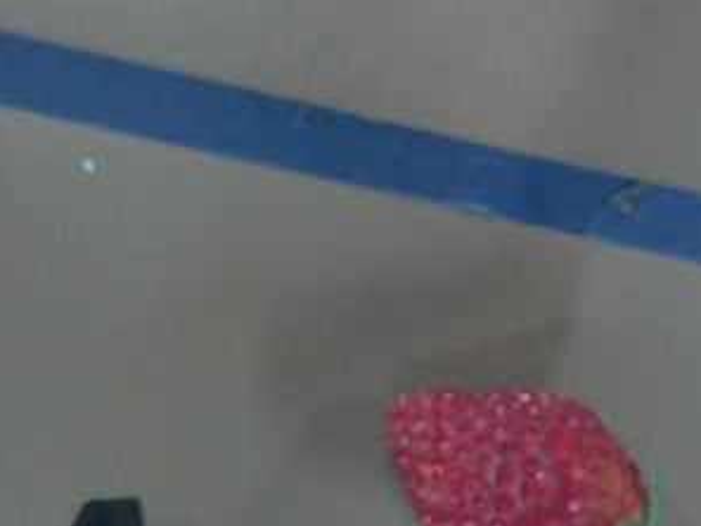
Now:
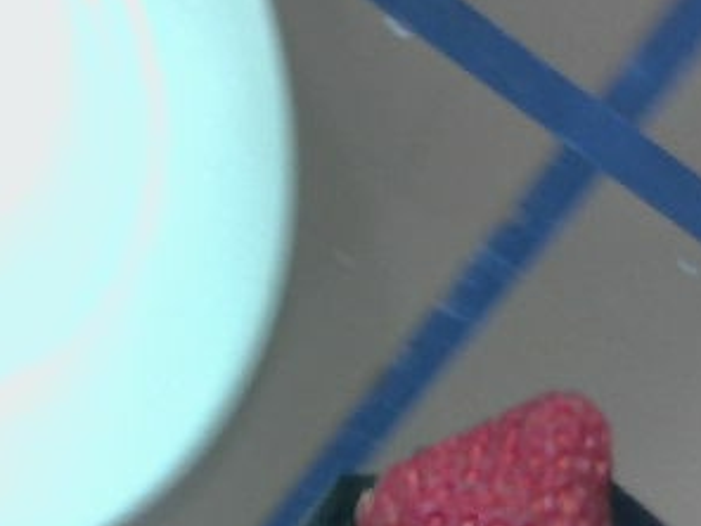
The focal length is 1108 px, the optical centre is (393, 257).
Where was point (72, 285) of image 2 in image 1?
out of view
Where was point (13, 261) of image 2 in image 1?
out of view
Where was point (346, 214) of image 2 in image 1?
out of view
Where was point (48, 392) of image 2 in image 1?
out of view
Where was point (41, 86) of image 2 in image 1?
out of view
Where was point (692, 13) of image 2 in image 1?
out of view
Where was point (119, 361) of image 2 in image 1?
out of view
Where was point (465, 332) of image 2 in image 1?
out of view
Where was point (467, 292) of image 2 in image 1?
out of view
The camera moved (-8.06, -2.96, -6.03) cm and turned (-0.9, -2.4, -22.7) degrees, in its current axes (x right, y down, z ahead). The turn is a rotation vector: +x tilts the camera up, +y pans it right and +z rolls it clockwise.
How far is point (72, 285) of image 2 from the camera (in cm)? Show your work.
Same point in image 1: out of view, so can't triangulate
Estimated depth ≈ 21.8 cm
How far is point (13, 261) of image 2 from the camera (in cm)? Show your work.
Same point in image 1: out of view, so can't triangulate
Estimated depth ≈ 21.8 cm
